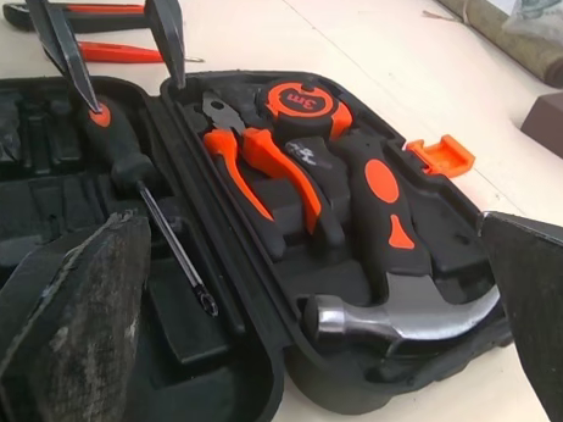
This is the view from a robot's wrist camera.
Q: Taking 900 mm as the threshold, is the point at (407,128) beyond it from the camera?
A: No.
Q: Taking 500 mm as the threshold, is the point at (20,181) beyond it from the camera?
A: No.
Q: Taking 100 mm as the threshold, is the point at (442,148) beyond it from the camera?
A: Yes.
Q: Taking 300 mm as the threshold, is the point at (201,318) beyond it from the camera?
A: No.
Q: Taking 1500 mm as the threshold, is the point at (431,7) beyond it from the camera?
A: No.
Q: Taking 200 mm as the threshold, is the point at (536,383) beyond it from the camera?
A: No.
